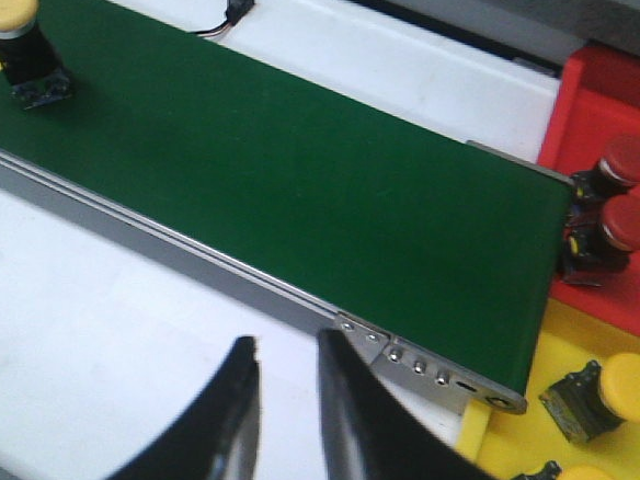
Input: The round red mushroom-head button at (621, 209) stays put; if you carried the yellow tray at (510, 445) there, would you move it right or left across the image?
Output: Right
Input: To put the yellow button at (2, 4) where the yellow tray at (510, 445) is, should it go right or left in the photo?
Output: Right
Input: quick one: in the image, would the yellow tray at (510, 445) go down or up to get to the round red mushroom-head button at (621, 209)?
Output: Up
Input: Would the fingertips overshoot the yellow tray at (510, 445) if the gripper advanced 10 centimeters? Return a boolean.
Output: False
Input: To land on the round red mushroom-head button at (621, 209), should the yellow button at (2, 4) move up or down on screen?
Output: Down
